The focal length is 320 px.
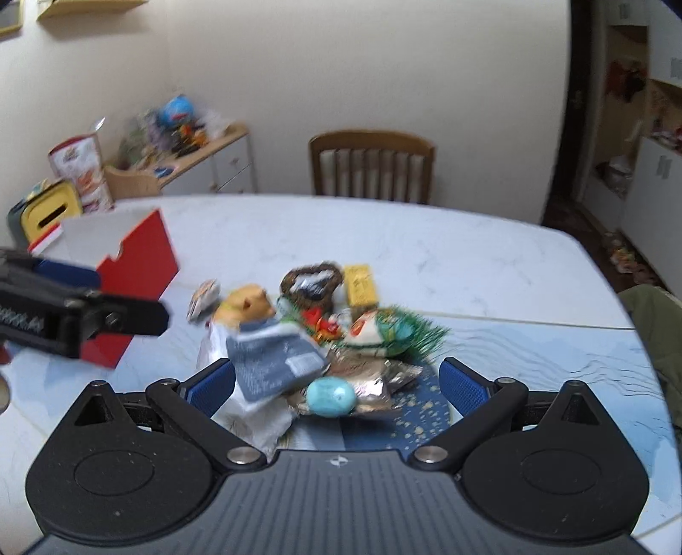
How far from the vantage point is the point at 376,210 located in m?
0.578

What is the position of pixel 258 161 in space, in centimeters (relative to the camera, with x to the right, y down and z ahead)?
(-33.7, -52.2, 125.5)

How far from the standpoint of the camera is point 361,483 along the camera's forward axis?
4.9cm

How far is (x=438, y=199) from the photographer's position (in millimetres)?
1226

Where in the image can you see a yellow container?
[47,211]

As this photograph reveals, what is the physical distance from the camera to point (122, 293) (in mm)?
325

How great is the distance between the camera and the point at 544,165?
1026 millimetres

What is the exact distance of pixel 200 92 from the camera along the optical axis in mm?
1076

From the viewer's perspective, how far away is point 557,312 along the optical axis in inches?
13.98

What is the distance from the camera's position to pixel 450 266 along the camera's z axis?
17.36 inches

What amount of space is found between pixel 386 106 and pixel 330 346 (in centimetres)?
102.2

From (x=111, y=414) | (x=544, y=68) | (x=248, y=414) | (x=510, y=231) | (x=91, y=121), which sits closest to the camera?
(x=111, y=414)

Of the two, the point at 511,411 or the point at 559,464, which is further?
the point at 511,411

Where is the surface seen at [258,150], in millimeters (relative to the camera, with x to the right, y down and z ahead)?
(-331, -561, 1220)

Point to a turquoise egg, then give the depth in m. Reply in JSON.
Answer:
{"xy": [331, 397], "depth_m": 0.224}

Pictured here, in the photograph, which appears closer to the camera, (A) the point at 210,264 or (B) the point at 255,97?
(A) the point at 210,264

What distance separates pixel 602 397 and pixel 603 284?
24.3cm

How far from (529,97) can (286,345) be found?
1.228 m

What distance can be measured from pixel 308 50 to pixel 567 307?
1.145 meters
